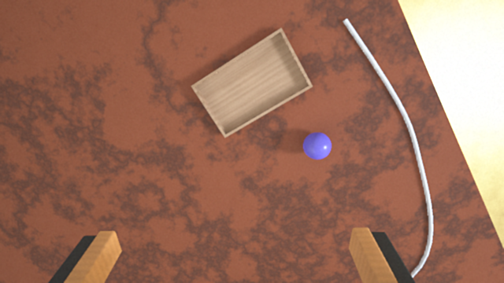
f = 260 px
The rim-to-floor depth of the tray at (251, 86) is 0.012 m.
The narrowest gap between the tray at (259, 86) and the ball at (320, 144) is 0.059 m.
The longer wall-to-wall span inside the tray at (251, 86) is 0.139 m.
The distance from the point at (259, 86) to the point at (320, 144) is 0.119 m.
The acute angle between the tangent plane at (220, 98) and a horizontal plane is 0 deg.
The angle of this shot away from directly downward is 17 deg.
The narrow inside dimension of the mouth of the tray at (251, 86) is 0.081 m.
